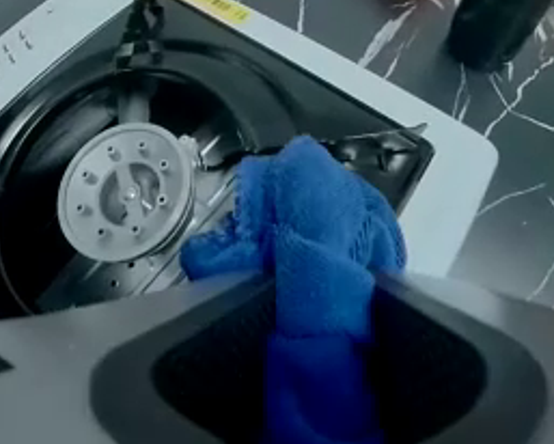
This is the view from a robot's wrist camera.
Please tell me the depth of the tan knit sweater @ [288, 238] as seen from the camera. not in frame
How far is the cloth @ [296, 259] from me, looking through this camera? 102 mm
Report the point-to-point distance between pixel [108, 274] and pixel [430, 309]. 134 mm
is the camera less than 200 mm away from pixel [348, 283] yes
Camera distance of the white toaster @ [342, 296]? can't see any white toaster
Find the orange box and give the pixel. orange box not found
